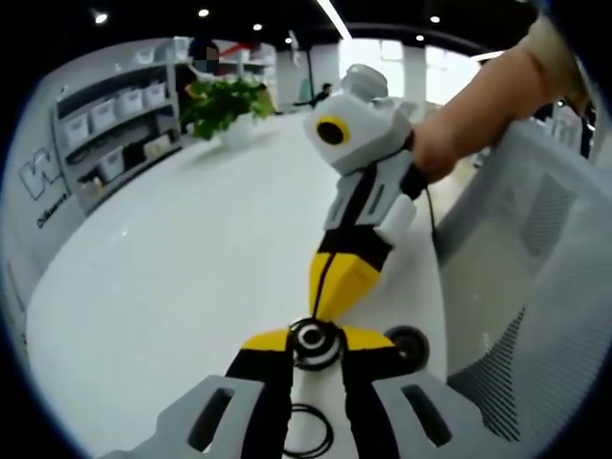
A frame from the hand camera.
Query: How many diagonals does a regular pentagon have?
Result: A regular pentagon has five diagonals.
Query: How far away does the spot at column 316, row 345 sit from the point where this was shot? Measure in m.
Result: 0.130 m.
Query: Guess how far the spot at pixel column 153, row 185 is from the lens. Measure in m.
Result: 0.542 m.
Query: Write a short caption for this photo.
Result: Two yellow-tipped grippers meeting over a white table
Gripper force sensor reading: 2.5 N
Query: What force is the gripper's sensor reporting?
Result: The gripper's force sensor is reporting 2.5 N.
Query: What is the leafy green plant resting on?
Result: The leafy green plant is in a pot on the white table.
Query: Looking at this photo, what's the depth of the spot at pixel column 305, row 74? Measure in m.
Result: 3.426 m.
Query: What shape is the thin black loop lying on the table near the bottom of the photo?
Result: The thin black loop is roughly round, like a ring.
